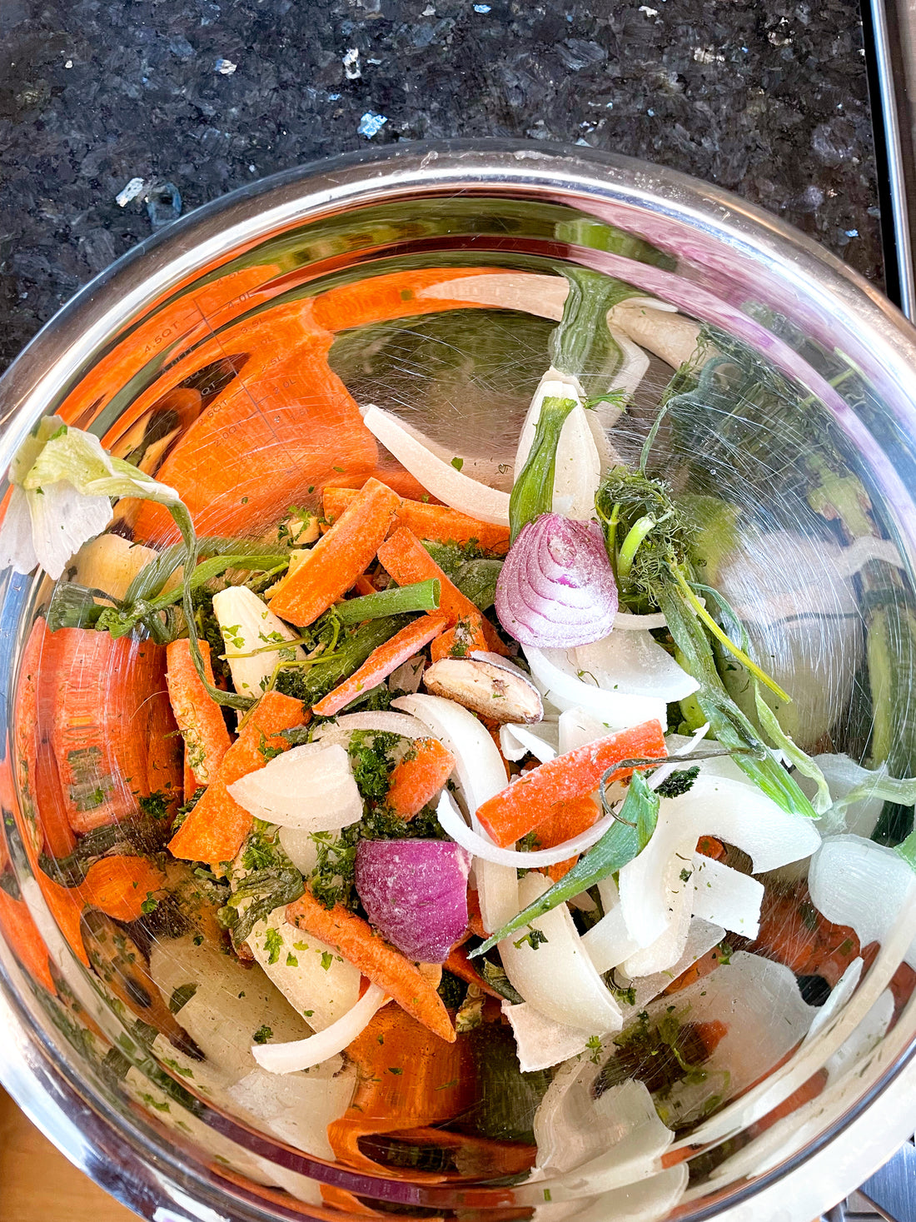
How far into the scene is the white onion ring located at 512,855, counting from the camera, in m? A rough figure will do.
0.37 meters.
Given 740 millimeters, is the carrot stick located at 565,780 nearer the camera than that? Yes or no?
Yes.
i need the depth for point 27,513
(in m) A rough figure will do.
0.36 meters.
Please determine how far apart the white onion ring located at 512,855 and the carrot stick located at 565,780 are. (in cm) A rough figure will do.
3 centimeters.
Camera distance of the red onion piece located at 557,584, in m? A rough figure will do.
0.37 meters.
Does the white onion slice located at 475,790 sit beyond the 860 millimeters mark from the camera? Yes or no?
No.
